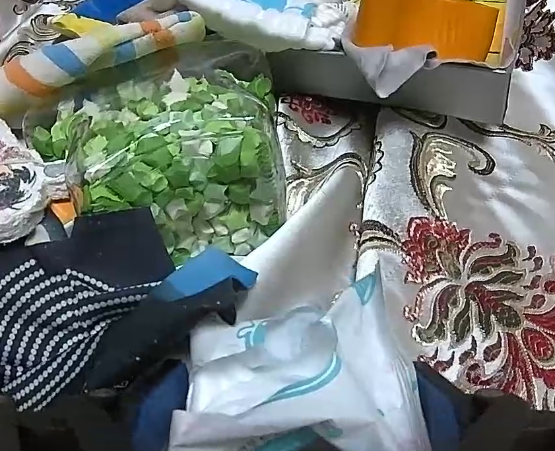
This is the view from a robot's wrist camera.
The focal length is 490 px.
Query: What is the true 3D distance from the point at x=530, y=302 to the white packet seen at x=291, y=381? Use millimeters.
Result: 128 millimetres
Query: Compute the depth difference, the point at x=460, y=174 minus the white packet seen at x=291, y=381. Use millimeters.
Result: 134 millimetres
Query: I'm trying to tell which is farther from the camera, the point at x=509, y=420 or the point at x=259, y=59.
Result: the point at x=259, y=59
Query: Would you say the point at x=270, y=60 is behind the point at x=508, y=59, depth-wise, from the camera's view?
Result: yes
Query: Compare the depth of the point at x=379, y=28 and the point at x=530, y=302. Which is farther?
Result: the point at x=379, y=28
